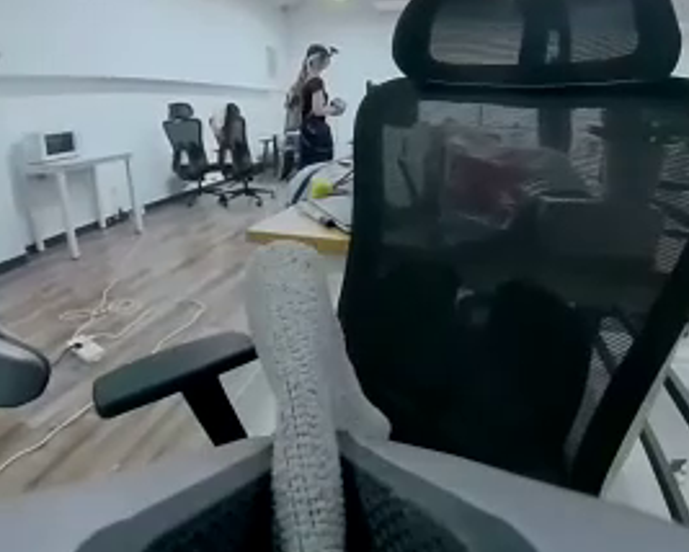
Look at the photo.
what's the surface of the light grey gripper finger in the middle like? it has a bumpy, textured surface with small dark marks or gaps all over it.
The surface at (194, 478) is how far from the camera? 0.3 ft
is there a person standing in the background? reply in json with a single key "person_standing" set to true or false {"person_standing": true}
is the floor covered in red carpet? no, it's wood-look flooring
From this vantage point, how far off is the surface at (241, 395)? 4.5 ft
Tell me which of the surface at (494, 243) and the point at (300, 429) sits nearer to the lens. the point at (300, 429)
